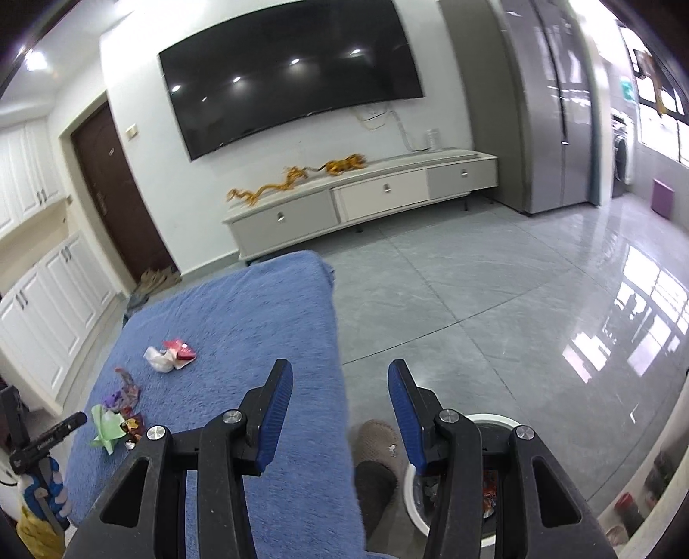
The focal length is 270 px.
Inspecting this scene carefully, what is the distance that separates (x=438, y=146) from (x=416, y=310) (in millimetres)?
1321

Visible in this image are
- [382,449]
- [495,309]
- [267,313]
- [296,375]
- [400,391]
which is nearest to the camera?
[400,391]

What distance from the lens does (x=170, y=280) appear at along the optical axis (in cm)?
194.6

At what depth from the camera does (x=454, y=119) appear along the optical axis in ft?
4.812

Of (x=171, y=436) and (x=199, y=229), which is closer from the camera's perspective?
(x=171, y=436)

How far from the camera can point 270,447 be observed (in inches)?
3.02

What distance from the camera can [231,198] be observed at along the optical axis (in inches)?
54.96

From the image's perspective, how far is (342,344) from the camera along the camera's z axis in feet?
3.206

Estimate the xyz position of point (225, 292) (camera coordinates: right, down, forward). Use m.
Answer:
(-0.245, -0.016, 0.526)

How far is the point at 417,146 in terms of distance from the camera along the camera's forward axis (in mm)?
1563

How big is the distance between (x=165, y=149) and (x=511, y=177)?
2.281 meters

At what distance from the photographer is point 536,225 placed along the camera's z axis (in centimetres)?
129.2

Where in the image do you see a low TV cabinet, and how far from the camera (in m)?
[361, 201], 1.466 m

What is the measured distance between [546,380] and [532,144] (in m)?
1.347

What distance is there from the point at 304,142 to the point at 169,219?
3.441 ft

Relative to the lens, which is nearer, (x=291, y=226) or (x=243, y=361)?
(x=243, y=361)

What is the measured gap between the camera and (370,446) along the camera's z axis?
0.572 metres

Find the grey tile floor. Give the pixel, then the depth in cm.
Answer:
(495, 310), 90.4 cm

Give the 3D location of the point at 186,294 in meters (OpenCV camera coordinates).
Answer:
(-0.380, -0.013, 0.575)

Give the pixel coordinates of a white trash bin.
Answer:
[486, 473]
